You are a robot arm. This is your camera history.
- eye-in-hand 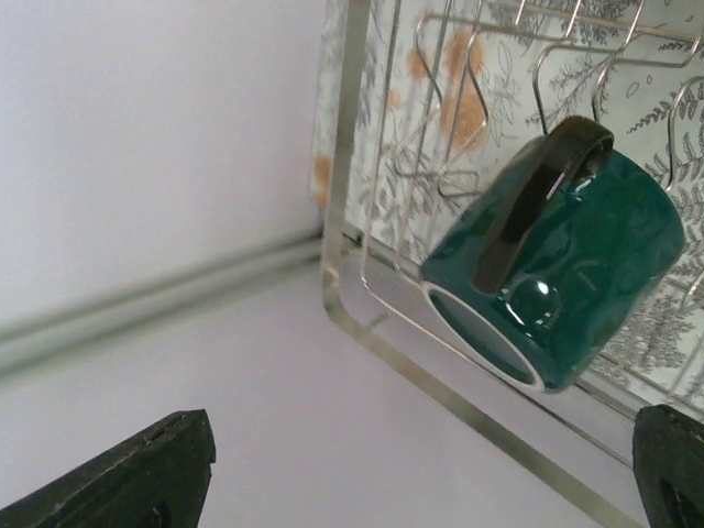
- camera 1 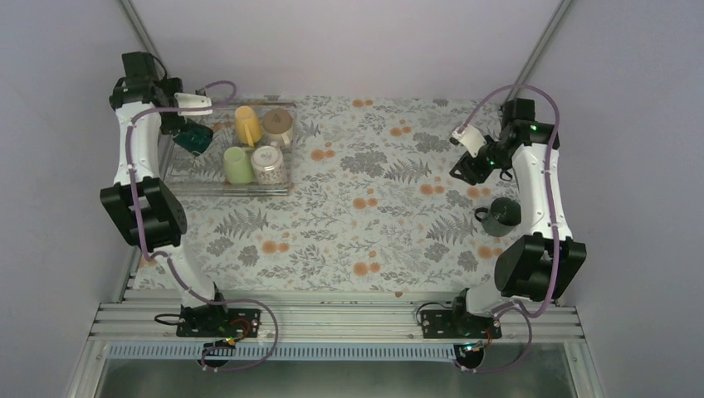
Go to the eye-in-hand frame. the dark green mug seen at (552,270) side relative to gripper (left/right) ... Right.
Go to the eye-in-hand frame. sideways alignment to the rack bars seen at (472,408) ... 39 mm to the right.
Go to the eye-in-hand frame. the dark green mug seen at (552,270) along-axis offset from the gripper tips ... 88 mm.
